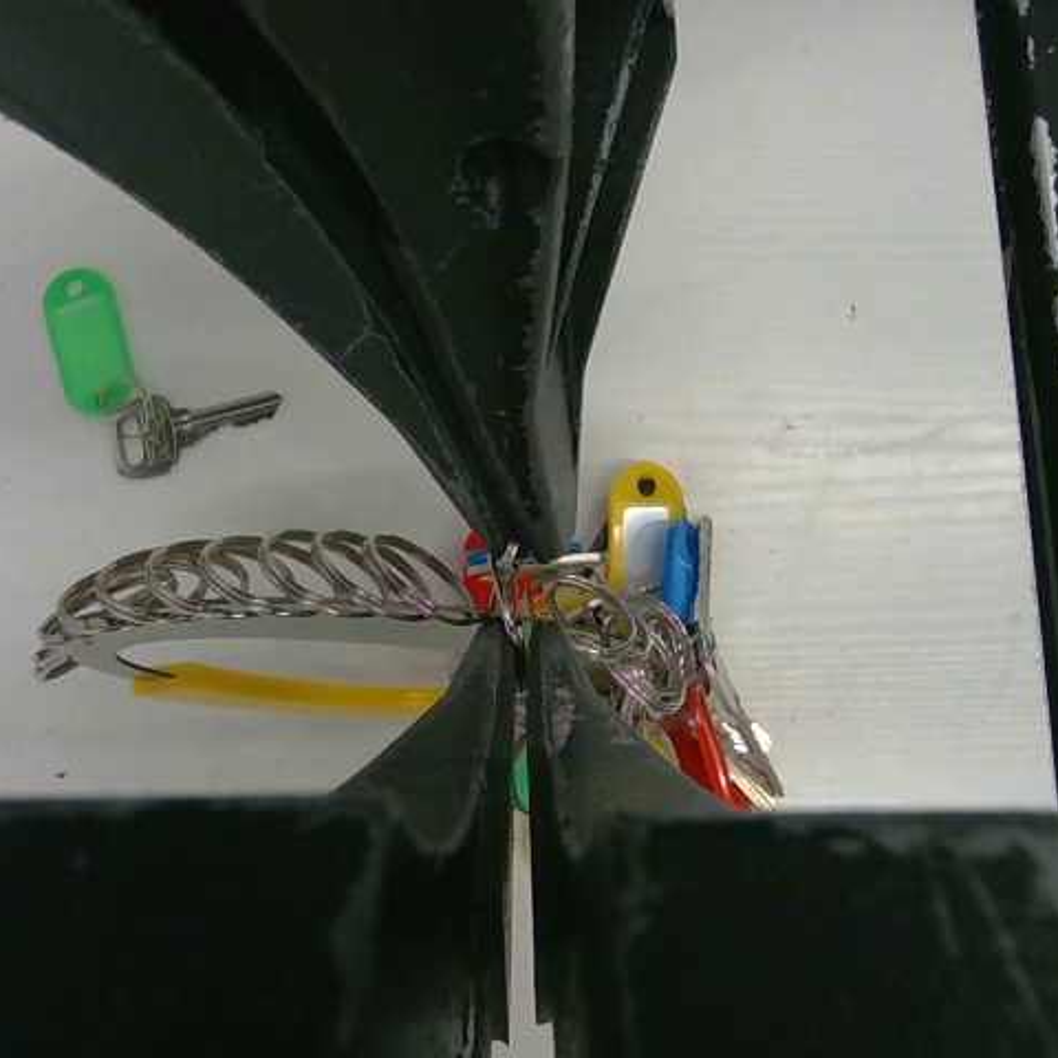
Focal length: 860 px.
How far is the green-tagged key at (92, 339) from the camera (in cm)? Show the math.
Actual size ≈ 2.2 cm
Edge pixels: (53, 350), (123, 332)
Apparent size = √((123 - 53)² + (350 - 332)²) = 72 px
Depth = focal length · actual size / apparent size = 860 · 2.2 / 72 = 26.3 cm
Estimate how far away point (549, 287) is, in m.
0.084
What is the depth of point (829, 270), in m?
0.250
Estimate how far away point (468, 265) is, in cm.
8.0
